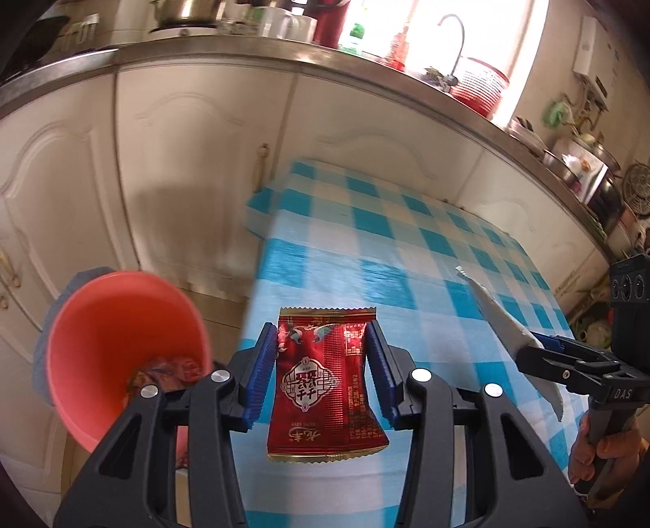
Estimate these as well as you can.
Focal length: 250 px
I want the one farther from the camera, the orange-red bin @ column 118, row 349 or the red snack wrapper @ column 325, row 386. the orange-red bin
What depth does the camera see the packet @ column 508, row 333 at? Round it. 13 centimeters
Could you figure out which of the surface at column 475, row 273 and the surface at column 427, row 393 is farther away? the surface at column 475, row 273
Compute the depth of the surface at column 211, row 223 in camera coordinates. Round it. 57 centimeters
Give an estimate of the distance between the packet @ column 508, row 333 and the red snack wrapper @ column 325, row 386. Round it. 12 centimeters
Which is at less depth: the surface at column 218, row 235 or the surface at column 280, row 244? the surface at column 280, row 244
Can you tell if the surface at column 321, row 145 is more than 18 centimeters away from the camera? yes
